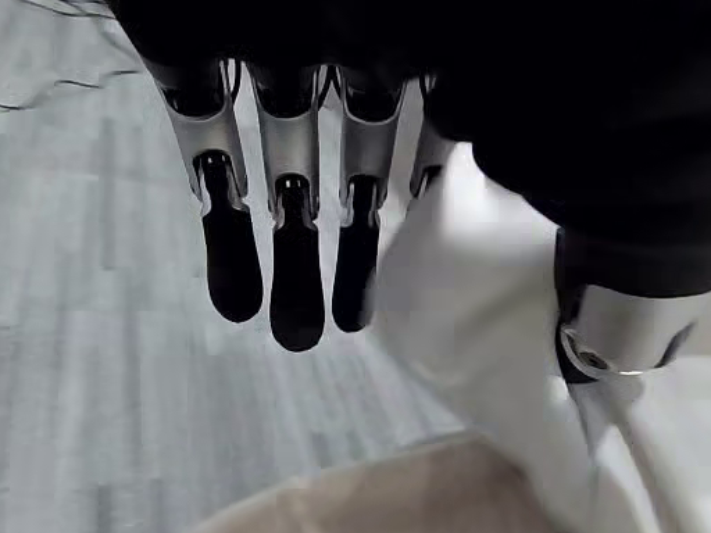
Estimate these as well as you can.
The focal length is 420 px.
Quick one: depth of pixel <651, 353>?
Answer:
131mm
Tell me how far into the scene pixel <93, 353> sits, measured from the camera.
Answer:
693mm
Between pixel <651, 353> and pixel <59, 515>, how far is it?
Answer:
683mm
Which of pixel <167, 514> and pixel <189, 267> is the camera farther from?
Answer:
pixel <189, 267>
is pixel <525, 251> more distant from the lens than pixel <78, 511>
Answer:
no
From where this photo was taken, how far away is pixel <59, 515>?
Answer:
547mm
